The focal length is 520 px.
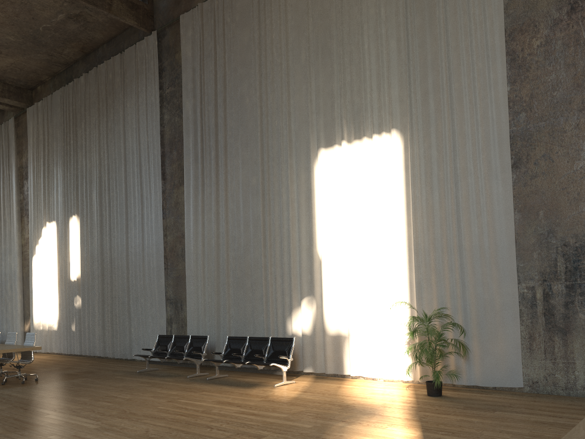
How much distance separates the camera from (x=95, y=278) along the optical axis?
15.4 meters

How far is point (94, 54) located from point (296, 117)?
29.2ft

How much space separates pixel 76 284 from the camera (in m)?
16.0

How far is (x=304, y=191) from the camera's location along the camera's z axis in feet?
34.7

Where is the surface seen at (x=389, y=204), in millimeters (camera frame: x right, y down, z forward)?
(1704, -251, 9319)

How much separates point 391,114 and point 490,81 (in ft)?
5.64

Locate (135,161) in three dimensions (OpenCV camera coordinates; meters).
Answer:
(-4.25, -1.54, 14.45)

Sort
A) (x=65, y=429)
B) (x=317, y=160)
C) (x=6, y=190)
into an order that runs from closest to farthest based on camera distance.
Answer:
(x=65, y=429)
(x=317, y=160)
(x=6, y=190)

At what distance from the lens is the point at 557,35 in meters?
8.04

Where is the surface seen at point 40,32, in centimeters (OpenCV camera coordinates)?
(-715, -524, 1554)

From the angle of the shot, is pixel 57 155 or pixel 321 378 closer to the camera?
pixel 321 378

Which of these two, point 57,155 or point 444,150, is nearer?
point 444,150

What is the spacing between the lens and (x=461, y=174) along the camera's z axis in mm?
8552

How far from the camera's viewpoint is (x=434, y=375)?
290 inches

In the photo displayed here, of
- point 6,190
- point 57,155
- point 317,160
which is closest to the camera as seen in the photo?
point 317,160

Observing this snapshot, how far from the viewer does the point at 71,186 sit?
659 inches

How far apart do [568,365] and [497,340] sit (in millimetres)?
1008

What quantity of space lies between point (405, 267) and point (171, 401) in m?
4.47

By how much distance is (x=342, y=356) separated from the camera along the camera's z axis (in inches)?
376

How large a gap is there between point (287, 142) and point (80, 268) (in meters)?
8.81

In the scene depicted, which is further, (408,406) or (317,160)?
(317,160)

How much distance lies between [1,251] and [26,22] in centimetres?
903

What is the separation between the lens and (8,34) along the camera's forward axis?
15.6 metres
